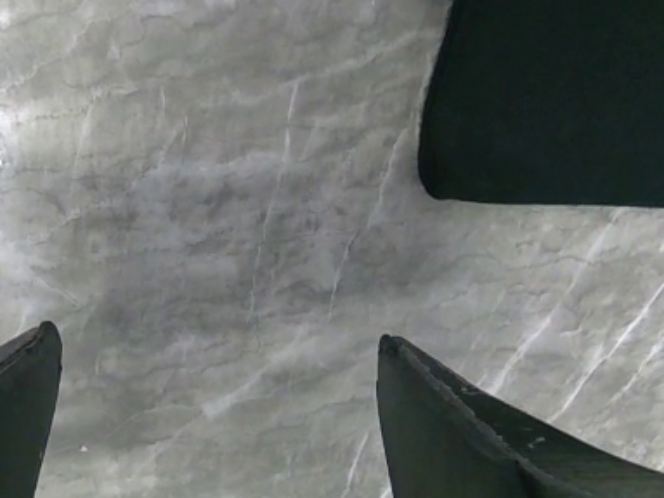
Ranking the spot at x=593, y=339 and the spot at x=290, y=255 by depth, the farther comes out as the spot at x=593, y=339.
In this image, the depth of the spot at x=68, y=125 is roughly 15.5cm.
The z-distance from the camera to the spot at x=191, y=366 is 19.0cm.
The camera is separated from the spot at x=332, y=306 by 19.4cm.
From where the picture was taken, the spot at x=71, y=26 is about 14.6cm away.
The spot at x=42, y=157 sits 15.6cm from the camera.
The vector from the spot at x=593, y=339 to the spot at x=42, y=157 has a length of 17.4cm.
